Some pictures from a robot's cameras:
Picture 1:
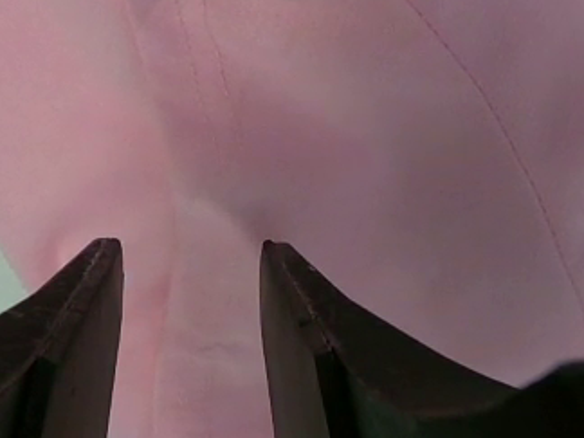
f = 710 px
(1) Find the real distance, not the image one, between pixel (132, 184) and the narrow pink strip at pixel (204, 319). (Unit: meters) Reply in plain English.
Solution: Around 0.046 m.
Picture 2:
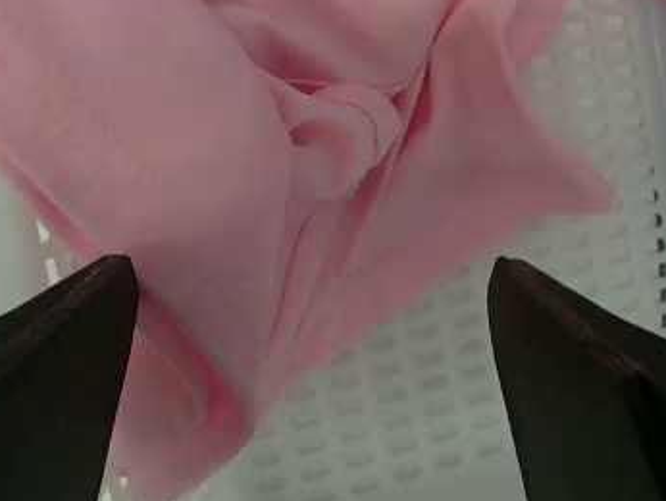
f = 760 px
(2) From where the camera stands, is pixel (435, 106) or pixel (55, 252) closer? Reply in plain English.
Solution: Pixel (55, 252) sits closer.
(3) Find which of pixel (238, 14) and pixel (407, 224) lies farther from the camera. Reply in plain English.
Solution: Pixel (407, 224) is more distant.
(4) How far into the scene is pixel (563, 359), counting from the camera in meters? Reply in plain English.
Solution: Looks like 0.105 m.
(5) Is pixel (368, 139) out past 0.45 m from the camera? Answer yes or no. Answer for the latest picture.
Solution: no
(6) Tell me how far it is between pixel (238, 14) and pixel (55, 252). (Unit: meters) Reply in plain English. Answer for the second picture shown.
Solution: Roughly 0.087 m.
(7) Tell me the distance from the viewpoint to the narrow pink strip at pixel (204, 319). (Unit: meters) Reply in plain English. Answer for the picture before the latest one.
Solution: The depth is 0.214 m.
